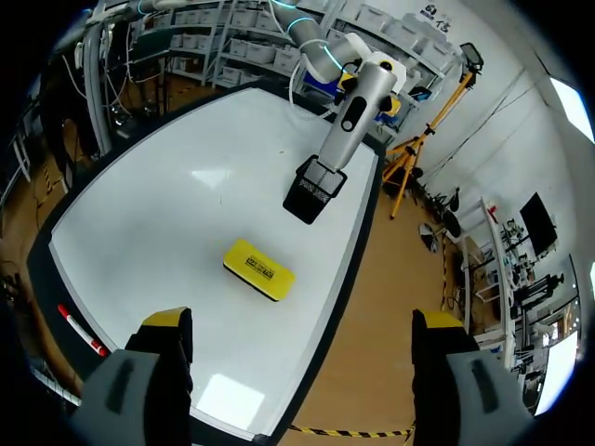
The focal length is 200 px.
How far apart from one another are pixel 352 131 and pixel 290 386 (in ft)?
1.28

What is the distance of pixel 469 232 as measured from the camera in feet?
6.26

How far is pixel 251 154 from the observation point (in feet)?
1.43

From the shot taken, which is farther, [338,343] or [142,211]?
[338,343]

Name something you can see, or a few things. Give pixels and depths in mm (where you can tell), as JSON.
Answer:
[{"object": "marker", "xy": [79, 332]}, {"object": "eraser", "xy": [257, 270], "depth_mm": 278}]

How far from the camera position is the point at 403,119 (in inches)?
70.21

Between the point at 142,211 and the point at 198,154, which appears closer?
the point at 142,211

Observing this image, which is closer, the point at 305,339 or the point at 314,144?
the point at 305,339

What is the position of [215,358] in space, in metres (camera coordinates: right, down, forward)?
(-0.125, 0.188, 0.215)

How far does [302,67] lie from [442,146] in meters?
1.86

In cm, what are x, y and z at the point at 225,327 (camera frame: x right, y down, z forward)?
(-11.3, 14.7, 24.5)

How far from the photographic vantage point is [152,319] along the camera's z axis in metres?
0.07

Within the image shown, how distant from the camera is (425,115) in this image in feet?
5.47

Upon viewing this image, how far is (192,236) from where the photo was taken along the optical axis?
0.968 feet

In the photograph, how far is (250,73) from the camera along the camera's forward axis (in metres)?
1.73

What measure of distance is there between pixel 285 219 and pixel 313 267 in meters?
0.11

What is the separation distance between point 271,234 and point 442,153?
2.56 metres

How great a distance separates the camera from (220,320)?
0.25 m
